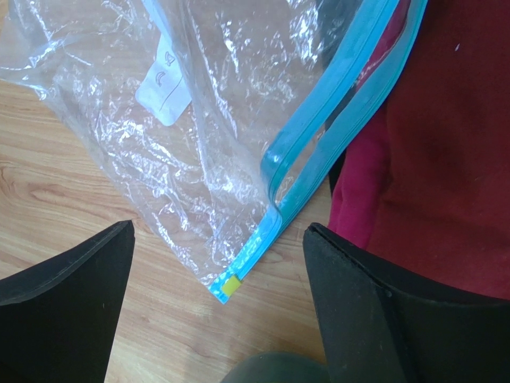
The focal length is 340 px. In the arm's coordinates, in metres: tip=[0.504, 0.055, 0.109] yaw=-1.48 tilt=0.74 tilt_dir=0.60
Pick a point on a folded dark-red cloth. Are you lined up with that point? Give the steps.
Folded dark-red cloth: pixel (473, 159)
Where the gripper would land if lowered vertically: (272, 186)
Error right in the picture ≈ 0.097 m
Error up in the picture ≈ 0.031 m
Picture right, in the arm's axes = (cos(yaw), sin(yaw)) = (cos(-1.48), sin(-1.48)) = (0.091, -0.996)
Picture up, in the arm's axes = (-sin(yaw), cos(yaw)) = (0.996, 0.091)
Move = error right * picture right + error up * picture up = 0.097 * (0.091, -0.996) + 0.031 * (0.996, 0.091) = (0.040, -0.094) m
Target = tip + move = (0.504, 0.055) + (0.040, -0.094) = (0.544, -0.039) m
Length of the move = sqrt(0.040^2 + (-0.094)^2) = 0.102 m
Lined up (within 0.02 m)? 0.102 >= 0.02, so no
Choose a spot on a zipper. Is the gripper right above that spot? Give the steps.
Zipper: pixel (261, 237)
Where the gripper would land if lowered vertically: (272, 186)
Error right in the picture ≈ 0.002 m
Error up in the picture ≈ -0.025 m
Picture right, in the arm's axes = (cos(yaw), sin(yaw)) = (cos(-1.48), sin(-1.48)) = (0.091, -0.996)
Picture up, in the arm's axes = (-sin(yaw), cos(yaw)) = (0.996, 0.091)
Move = error right * picture right + error up * picture up = 0.002 * (0.091, -0.996) + (-0.025) * (0.996, 0.091) = (-0.025, -0.004) m
Target = tip + move = (0.504, 0.055) + (-0.025, -0.004) = (0.479, 0.051) m
Length of the move = sqrt((-0.025)^2 + (-0.004)^2) = 0.025 m
Lined up (within 0.02 m)? 0.025 >= 0.02, so no
